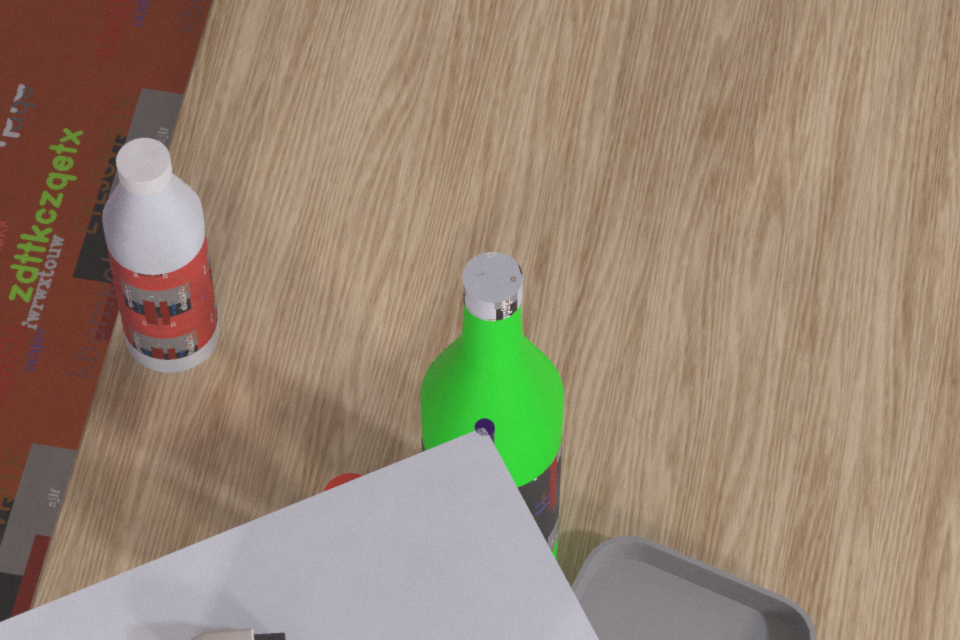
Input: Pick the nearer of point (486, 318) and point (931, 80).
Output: Point (486, 318).
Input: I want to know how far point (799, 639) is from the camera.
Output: 1.69 meters.
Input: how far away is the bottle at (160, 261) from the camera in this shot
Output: 1.69 meters.
